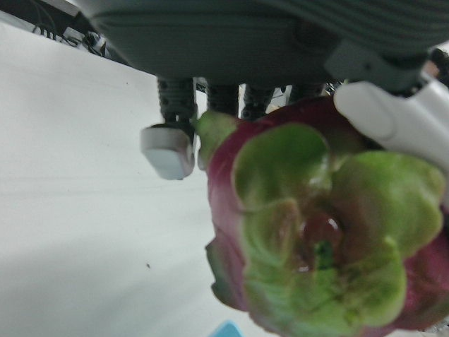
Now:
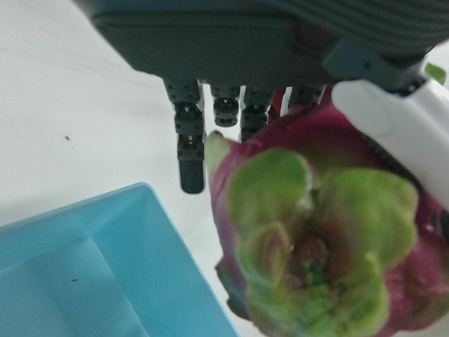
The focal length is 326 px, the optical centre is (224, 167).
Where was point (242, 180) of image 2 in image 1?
moved
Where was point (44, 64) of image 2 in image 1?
[124, 196]
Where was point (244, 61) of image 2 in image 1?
on the gripper
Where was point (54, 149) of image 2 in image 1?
[140, 281]
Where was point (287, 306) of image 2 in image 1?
moved
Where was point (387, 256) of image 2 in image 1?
moved
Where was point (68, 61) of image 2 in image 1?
[141, 187]
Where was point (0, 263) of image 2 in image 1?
out of view
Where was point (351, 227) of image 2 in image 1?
moved
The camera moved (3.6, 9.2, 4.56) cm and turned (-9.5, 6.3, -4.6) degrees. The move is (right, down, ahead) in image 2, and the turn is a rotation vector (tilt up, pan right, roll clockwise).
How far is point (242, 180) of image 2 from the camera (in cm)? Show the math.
Same point in image 1: it moved, so can't triangulate
Depth ≈ 9.0 cm
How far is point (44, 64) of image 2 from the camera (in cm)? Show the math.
Same point in image 1: (124, 196)
Lens distortion: small
With the camera's turn undone = (124, 196) rotated by (9.5, -6.3, 4.6) degrees = (83, 132)
Parallax in y = 132 − 64 = 68 px
Pixels from centre = 132 − 167 = -35 px
Depth = (focal length × move down − pixels from centre × move ahead) ÷ parallax = (326 × 9.2 − (-35) × 4.56) ÷ 68 = (2999.2 − (-159.6)) ÷ 68 = 3158.8 ÷ 68 = 46.5 cm
